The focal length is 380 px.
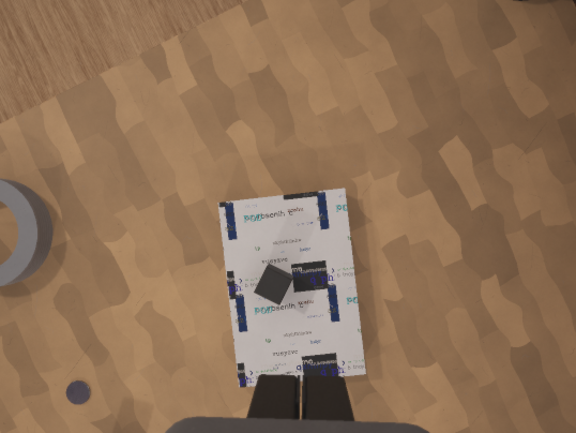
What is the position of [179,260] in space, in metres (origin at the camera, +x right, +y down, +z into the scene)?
(-0.116, 0.048, 0.411)

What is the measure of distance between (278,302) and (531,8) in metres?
0.40

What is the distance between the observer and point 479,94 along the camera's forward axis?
0.40m

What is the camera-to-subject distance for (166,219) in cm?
41.2

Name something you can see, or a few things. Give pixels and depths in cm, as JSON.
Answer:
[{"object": "cube", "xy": [273, 284], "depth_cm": 35.6}, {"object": "book", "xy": [314, 295], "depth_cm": 38.2}, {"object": "coin", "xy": [78, 392], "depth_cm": 41.2}]

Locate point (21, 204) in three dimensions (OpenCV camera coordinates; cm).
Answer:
(-27.0, -1.2, 39.3)

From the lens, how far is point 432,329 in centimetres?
40.0

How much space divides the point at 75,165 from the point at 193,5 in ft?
3.45

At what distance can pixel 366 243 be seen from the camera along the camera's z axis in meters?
0.40

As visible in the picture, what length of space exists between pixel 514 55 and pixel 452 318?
0.940 feet

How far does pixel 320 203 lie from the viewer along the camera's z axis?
383 mm

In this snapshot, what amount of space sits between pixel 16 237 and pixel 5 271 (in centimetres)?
4.2

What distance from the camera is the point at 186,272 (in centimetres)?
41.1

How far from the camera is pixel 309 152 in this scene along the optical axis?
0.41 meters

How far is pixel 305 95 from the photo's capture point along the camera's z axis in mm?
408
